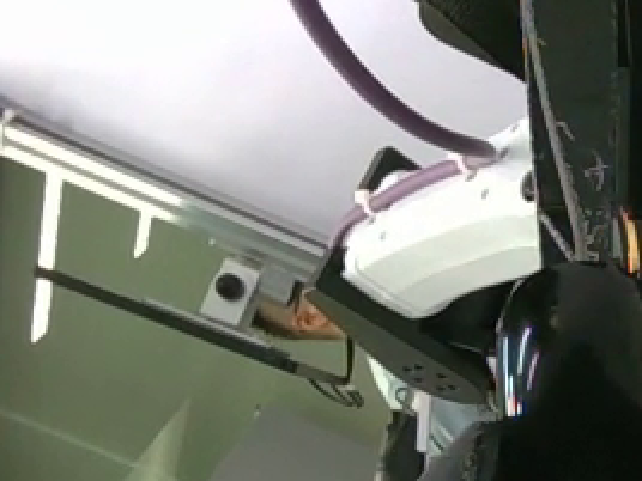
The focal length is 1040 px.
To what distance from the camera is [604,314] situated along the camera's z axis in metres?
0.12

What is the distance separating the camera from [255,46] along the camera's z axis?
2.861 feet

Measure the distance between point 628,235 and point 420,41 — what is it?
2.269ft

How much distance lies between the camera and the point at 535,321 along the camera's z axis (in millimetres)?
129

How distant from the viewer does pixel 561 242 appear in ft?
0.70

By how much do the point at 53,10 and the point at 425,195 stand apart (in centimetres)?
55.5

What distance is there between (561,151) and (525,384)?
70 millimetres

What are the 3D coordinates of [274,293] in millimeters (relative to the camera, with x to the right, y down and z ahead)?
(-36, 47, 951)

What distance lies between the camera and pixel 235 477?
2939 mm

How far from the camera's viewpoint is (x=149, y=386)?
3375 mm

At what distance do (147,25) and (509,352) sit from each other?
0.81 meters

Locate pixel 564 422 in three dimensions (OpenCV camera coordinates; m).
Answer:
(0.030, 0.022, 0.125)

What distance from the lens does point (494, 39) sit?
1.020 ft

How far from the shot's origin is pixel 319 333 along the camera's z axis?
947 millimetres

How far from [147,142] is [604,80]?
80.1cm

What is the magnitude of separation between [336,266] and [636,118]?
0.33 metres

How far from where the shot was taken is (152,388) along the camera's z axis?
3370 millimetres

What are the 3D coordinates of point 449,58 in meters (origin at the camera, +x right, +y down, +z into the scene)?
(0.100, -0.140, 0.809)
